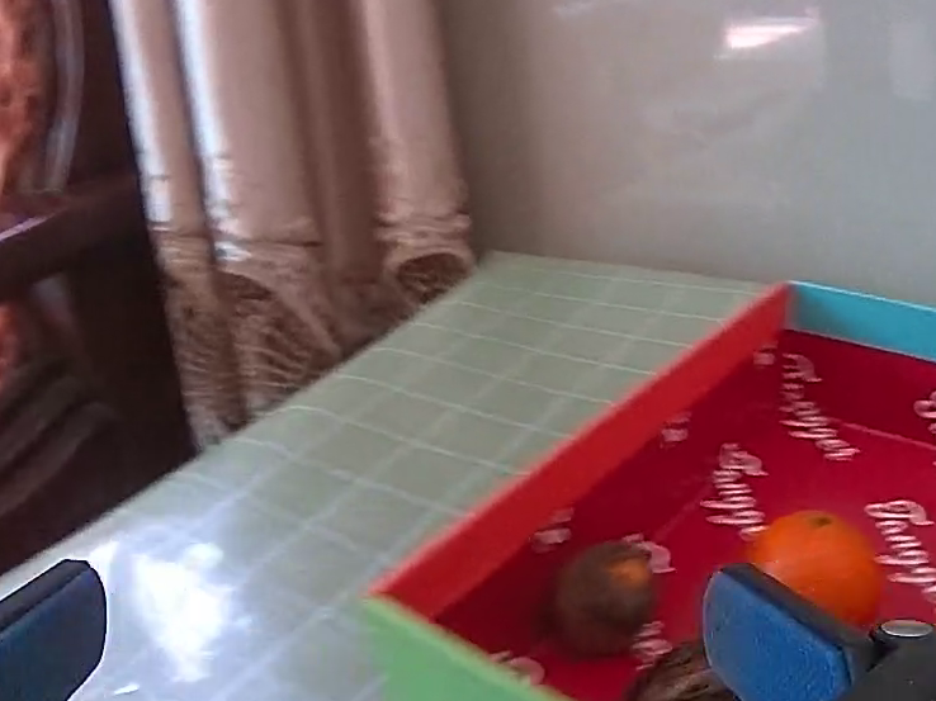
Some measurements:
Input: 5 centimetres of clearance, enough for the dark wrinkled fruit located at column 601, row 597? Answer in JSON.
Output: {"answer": true}
